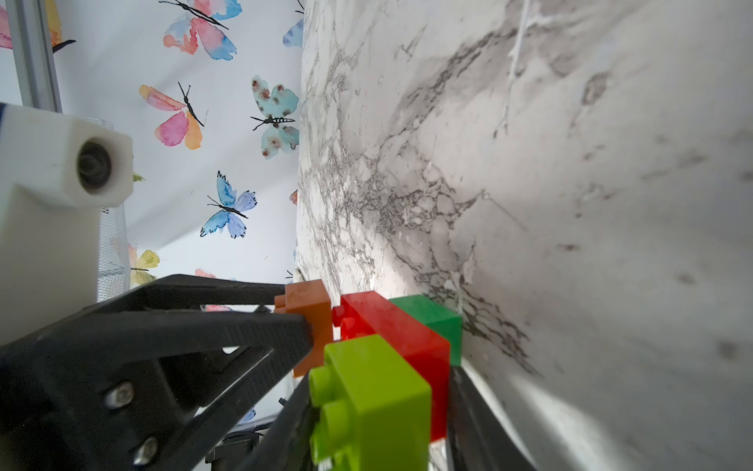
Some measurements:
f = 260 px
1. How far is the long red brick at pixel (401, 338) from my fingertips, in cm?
1.9 centimeters
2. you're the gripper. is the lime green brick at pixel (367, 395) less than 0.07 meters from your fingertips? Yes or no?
yes
